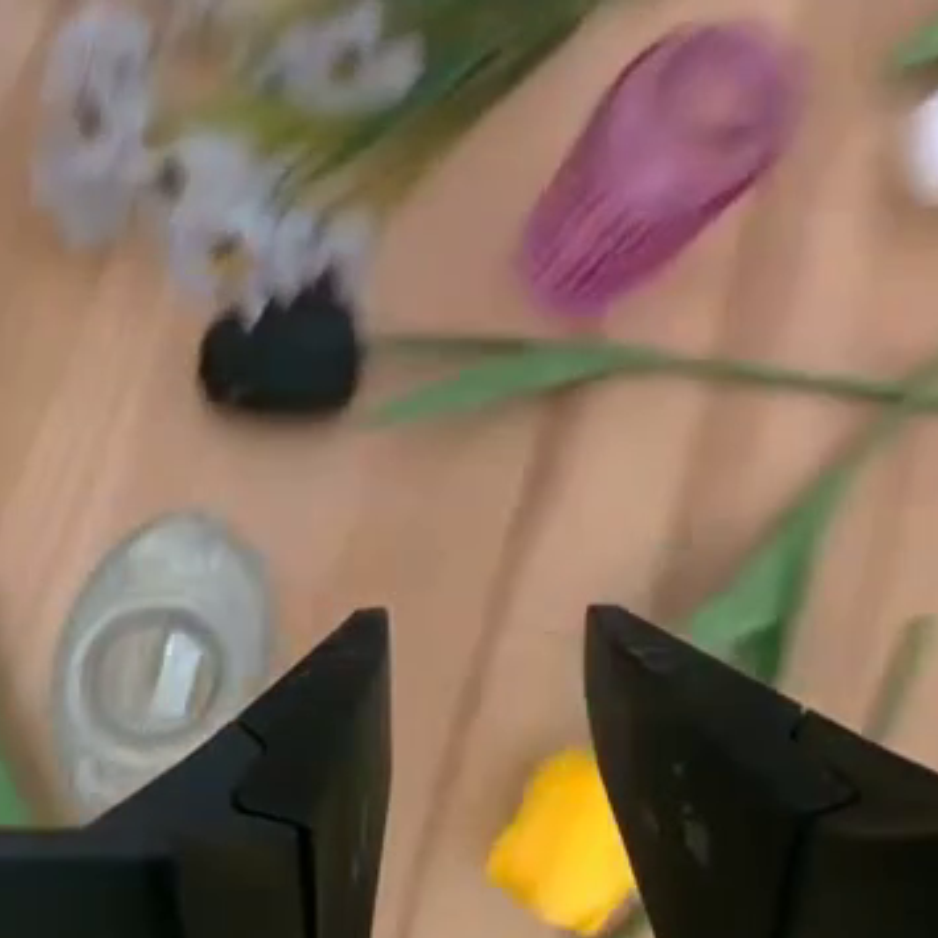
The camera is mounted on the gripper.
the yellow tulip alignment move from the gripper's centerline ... Right: 3 centimetres; down: 11 centimetres.
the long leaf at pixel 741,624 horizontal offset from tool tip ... Right: 9 centimetres.
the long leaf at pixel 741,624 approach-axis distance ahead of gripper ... 14 centimetres.
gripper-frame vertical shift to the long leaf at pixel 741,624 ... Down: 7 centimetres.
